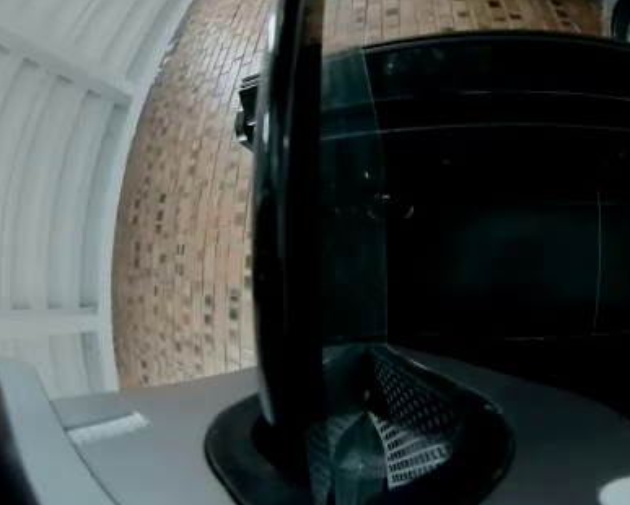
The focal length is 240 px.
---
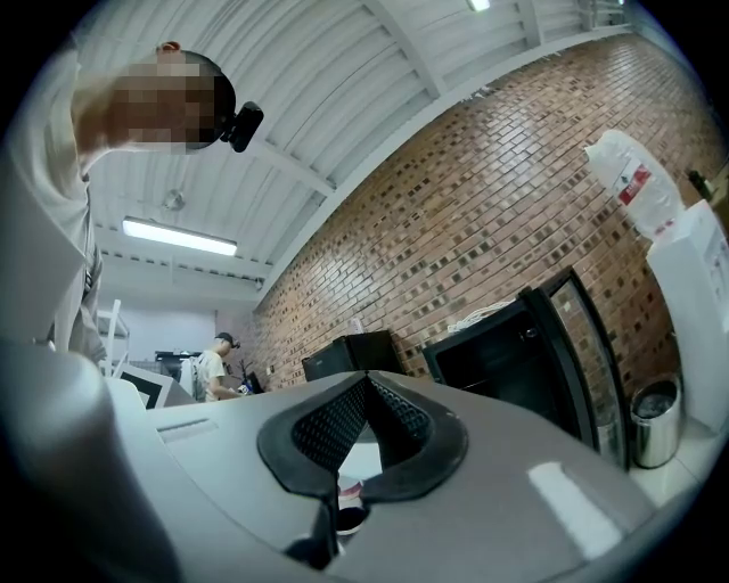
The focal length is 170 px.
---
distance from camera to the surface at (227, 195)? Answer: The estimated depth of the surface at (227, 195) from the camera is 1.389m.
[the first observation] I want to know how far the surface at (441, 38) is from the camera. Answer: The camera sees the surface at (441, 38) at a depth of 0.112m.
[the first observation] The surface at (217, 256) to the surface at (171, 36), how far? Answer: The distance from the surface at (217, 256) to the surface at (171, 36) is 1.743m.
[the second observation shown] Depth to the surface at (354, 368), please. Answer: The range from the camera to the surface at (354, 368) is 0.705m.
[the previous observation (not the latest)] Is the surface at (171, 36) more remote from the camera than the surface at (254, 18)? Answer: yes
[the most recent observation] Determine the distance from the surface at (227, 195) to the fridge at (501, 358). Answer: The segment joining the surface at (227, 195) and the fridge at (501, 358) has a length of 2.570m.
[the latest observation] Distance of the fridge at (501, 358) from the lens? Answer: The estimated depth of the fridge at (501, 358) from the camera is 0.595m.
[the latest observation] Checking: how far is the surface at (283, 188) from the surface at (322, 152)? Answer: In the real scene, the surface at (283, 188) and the surface at (322, 152) are separated by 0.584m, point to point.
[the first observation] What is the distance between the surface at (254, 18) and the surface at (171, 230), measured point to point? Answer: A string stretched from the surface at (254, 18) to the surface at (171, 230) would measure 1.066m.
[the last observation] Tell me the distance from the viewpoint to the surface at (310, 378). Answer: From the lens, the surface at (310, 378) is about 0.883m away.
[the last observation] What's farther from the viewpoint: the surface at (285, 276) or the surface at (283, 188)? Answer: In terms of distance to the camera, between the surface at (285, 276) and the surface at (283, 188) the larger belongs to the surface at (285, 276).
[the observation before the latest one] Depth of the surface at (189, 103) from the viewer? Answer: From where the picture was taken, the surface at (189, 103) is about 1.032m away.
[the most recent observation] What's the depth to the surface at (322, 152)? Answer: The distance between the lens and the surface at (322, 152) is 1.472m.
